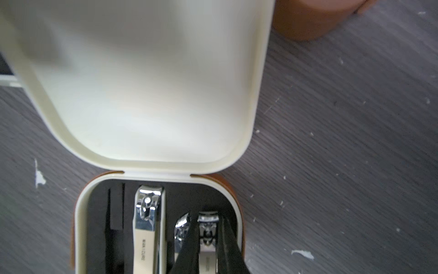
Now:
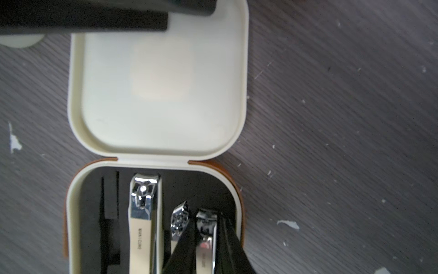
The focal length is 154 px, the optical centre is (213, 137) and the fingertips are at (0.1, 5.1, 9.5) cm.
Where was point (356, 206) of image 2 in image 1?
[370, 235]
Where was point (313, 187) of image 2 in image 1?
[325, 217]
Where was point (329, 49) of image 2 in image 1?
[334, 85]
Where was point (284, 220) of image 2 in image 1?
[298, 250]
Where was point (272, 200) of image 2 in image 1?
[286, 230]
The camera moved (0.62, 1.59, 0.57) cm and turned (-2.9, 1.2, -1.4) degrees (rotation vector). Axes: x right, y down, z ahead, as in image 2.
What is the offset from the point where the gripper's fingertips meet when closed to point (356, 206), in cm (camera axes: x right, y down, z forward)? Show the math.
Match in image 1: (370, 235)
Lens distortion: small
With the camera's turn undone = (370, 235) rotated by (2.9, -1.2, 1.4) degrees = (357, 226)
Shift in y = 226 - 206 = 20 px
Pixels from centre = 226 - 137 = 89 px
Depth = (focal length × move down - pixels from centre × move ahead) / shift = (154 × 1.59 - 89 × 0.57) / 20 = (244.86 - 50.73) / 20 = 194.13 / 20 = 9.7 cm
Right of the camera ≈ 9.1 cm
Down from the camera ≈ 4.1 cm
From the fingertips = (right, down, depth) - fingertips = (9.1, 4.1, 9.7) - (0.1, 5.1, 9.5) = (9.0, -1.0, 0.2) cm
Between the fingers? no
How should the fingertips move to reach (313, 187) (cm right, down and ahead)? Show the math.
Match in image 1: (325, 217)
Lens distortion: small, but non-square pixels can throw off triangulation
Estimated depth ≈ 10.5 cm
Right of the camera ≈ 6.8 cm
Down from the camera ≈ 3.2 cm
From the fingertips = (right, down, depth) - fingertips = (6.8, 3.2, 10.5) - (0.1, 5.1, 9.5) = (6.7, -1.9, 1.0) cm
Between the fingers? no
